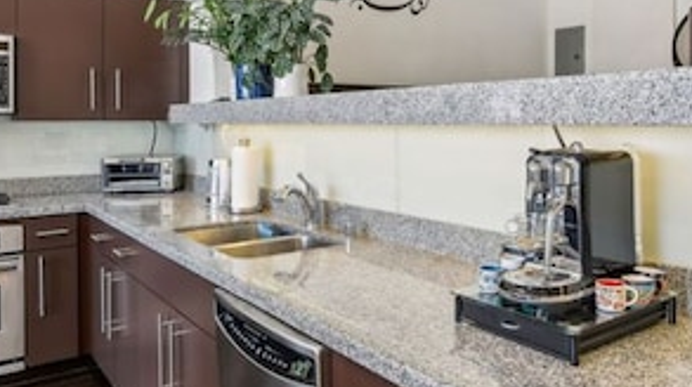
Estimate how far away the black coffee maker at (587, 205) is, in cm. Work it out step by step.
Endpoints: (586, 148), (586, 278)
Real size ≈ 24.7 cm
Size in the image = 278 − 148 = 130 px
Focal length ≈ 640 px
Depth = focal length × real size / size in the image = 640 × 24.7 / 130 = 121.6 cm
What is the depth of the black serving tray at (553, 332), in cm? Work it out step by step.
Endpoints: (454, 318), (677, 319)
Real size ≈ 38.7 cm
Size in the image = √((677 − 454)² + (319 − 318)²) = 223 px
Depth = focal length × real size / size in the image = 640 × 38.7 / 223 = 111.1 cm
